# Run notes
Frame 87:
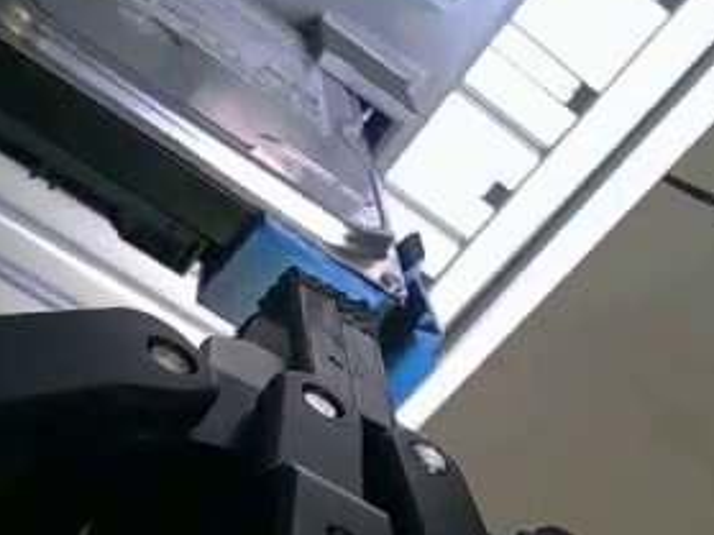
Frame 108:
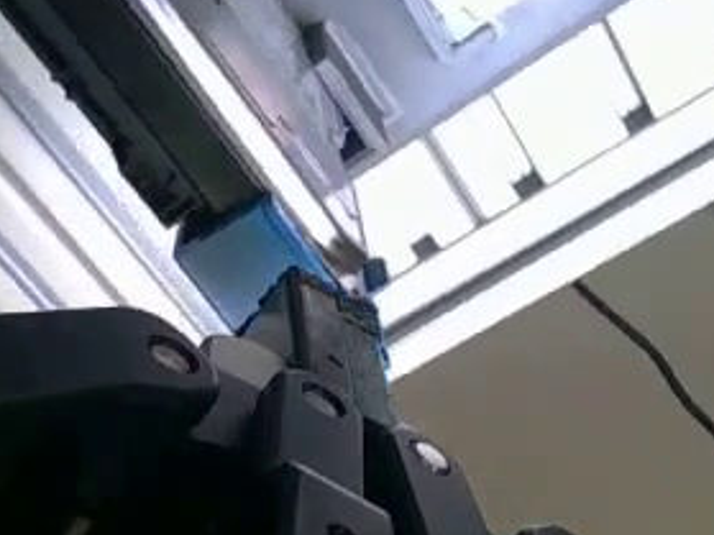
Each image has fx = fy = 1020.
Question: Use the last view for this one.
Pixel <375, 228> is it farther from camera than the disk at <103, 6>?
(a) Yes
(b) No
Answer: (a) Yes

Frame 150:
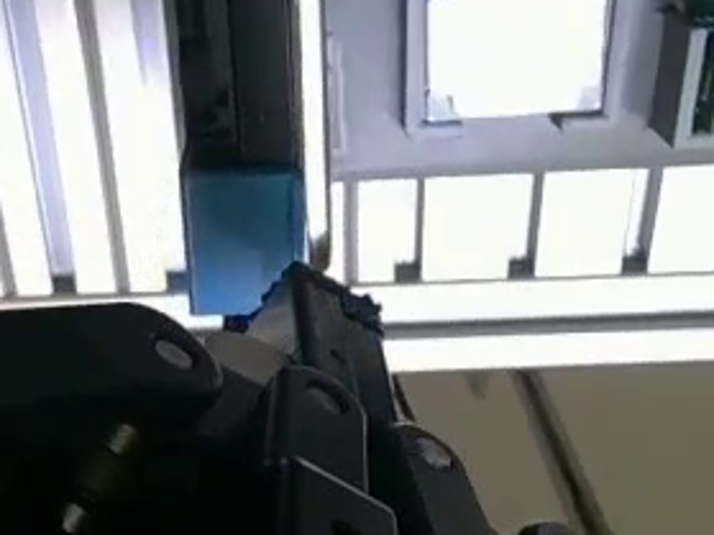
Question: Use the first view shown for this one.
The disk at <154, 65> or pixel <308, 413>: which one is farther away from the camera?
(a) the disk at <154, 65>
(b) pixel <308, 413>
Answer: (a) the disk at <154, 65>

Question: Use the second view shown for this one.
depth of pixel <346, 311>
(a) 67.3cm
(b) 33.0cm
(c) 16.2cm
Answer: (c) 16.2cm

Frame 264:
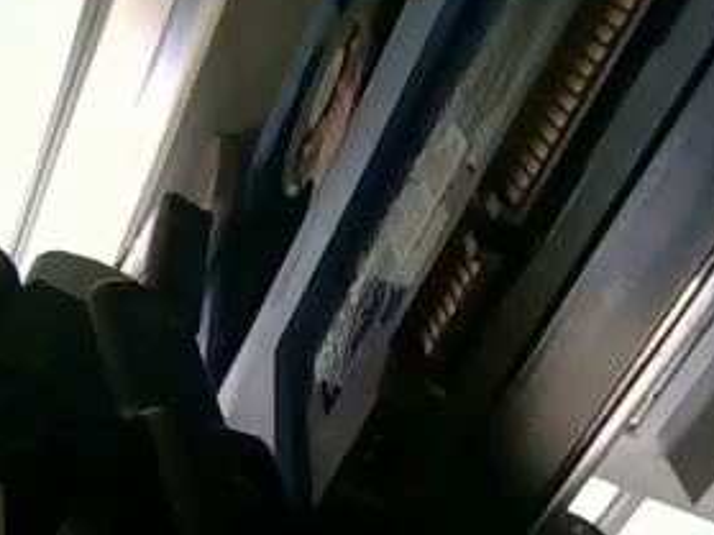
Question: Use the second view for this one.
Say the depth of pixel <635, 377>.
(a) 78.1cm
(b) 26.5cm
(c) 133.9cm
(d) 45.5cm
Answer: (c) 133.9cm

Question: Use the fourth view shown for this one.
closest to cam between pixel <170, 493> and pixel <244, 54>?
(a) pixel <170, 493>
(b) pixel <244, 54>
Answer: (a) pixel <170, 493>

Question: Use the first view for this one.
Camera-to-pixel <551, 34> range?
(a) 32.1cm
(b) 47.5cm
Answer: (a) 32.1cm

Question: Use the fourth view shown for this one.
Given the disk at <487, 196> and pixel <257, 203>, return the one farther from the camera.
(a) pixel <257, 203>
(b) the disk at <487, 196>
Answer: (a) pixel <257, 203>

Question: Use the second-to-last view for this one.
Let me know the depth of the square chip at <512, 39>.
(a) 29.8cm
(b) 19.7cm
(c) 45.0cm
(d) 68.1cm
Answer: (a) 29.8cm

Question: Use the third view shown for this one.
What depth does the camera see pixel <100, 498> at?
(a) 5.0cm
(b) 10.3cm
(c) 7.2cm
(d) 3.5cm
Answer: (b) 10.3cm

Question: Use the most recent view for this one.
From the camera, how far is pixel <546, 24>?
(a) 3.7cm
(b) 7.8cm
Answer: (b) 7.8cm

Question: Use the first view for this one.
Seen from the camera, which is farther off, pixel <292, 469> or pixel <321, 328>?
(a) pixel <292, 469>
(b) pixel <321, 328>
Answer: (b) pixel <321, 328>

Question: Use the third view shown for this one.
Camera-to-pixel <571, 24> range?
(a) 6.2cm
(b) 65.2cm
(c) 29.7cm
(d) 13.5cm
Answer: (c) 29.7cm

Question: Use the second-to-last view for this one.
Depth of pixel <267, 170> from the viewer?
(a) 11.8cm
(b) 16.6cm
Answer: (b) 16.6cm

